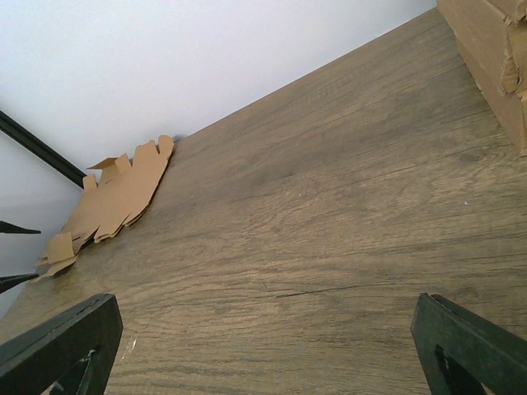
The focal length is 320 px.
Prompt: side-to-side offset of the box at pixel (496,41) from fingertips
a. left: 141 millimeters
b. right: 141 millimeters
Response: b.

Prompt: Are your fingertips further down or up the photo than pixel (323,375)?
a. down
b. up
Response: b.

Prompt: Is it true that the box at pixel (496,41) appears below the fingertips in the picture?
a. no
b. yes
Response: a.

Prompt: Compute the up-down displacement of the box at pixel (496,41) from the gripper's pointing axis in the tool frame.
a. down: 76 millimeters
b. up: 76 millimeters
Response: b.

